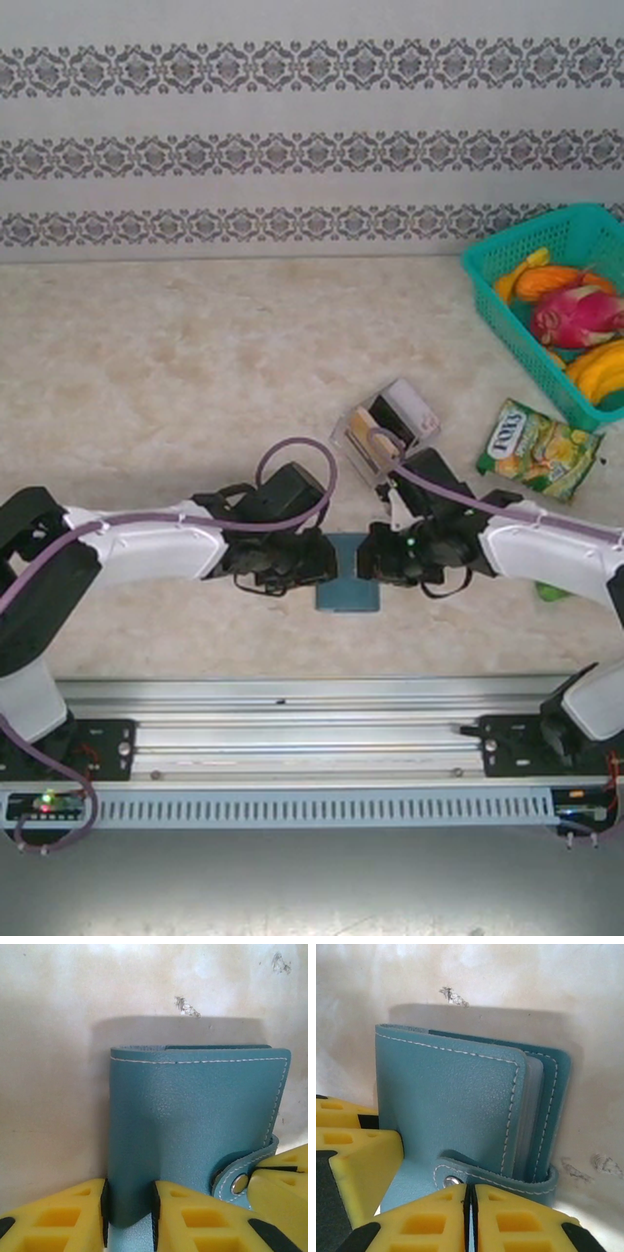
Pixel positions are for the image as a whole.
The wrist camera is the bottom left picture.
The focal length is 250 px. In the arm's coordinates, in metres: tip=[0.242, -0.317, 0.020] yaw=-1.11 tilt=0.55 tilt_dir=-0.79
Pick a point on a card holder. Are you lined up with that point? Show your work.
Card holder: at (197, 1117)
Where the gripper would land: (131, 1192)
Error right in the image ≈ 0.020 m
Error up in the image ≈ 0.029 m
Image right, in the arm's axes = (cos(yaw), sin(yaw)) = (cos(-1.11), sin(-1.11)) = (0.445, -0.896)
Image up, in the arm's axes = (-sin(yaw), cos(yaw)) = (0.896, 0.445)
Move = error right * image right + error up * image up = 0.020 * (0.445, -0.896) + 0.029 * (0.896, 0.445) = (0.035, -0.005) m
Goal = tip + move = (0.242, -0.317) + (0.035, -0.005) = (0.277, -0.322) m
Length of the move = sqrt(0.035^2 + (-0.005)^2) = 0.035 m
Lined up (within 0.02 m)? 0.035 >= 0.02, so no
